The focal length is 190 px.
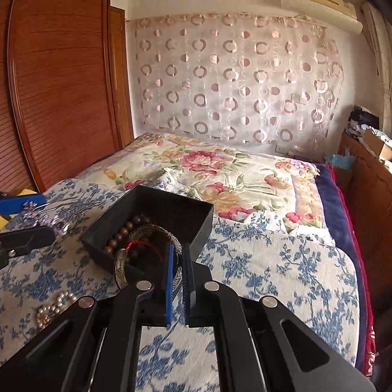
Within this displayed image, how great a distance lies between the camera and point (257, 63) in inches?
55.84

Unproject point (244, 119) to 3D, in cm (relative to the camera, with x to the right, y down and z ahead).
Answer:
(52.5, -81.3, 180.7)

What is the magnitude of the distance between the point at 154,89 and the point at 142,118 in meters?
0.423

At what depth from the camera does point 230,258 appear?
0.242m

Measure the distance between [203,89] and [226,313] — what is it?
81.08 inches

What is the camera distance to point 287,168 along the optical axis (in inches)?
43.09

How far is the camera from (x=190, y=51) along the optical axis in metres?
1.521

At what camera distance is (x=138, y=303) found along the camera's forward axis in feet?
0.211

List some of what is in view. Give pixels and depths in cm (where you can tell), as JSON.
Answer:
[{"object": "floral quilt", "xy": [223, 168], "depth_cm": 106.7}, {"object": "comb", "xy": [39, 215]}, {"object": "wardrobe", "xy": [28, 90]}, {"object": "pearl necklace", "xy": [54, 305]}, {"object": "black jewelry box", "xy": [178, 211], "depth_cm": 26.4}, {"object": "silver bangle", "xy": [122, 265]}]

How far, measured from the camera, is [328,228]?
667 mm

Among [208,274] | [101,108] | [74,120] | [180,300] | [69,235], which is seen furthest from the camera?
[101,108]

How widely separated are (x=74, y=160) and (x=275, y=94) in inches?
72.82

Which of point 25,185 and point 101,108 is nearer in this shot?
point 25,185

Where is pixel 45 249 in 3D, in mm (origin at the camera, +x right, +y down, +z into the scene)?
(-252, 89, 229)

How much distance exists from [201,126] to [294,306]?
2.045 metres

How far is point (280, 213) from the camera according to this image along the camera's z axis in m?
0.746

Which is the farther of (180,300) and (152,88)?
(152,88)

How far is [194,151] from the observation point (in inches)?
49.63
